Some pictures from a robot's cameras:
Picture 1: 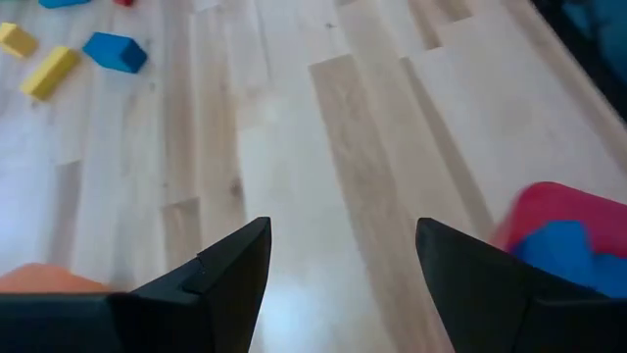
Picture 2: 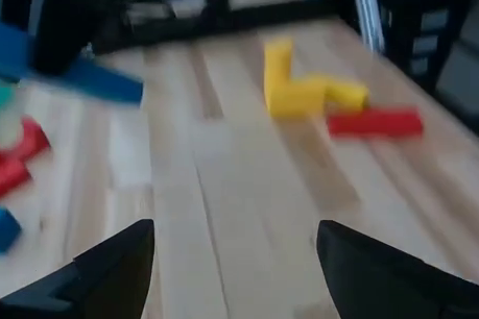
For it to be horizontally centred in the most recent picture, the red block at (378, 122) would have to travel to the left.
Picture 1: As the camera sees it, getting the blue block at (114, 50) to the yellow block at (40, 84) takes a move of 4.3 inches to the left, 1.2 inches down and 1.1 inches forward.
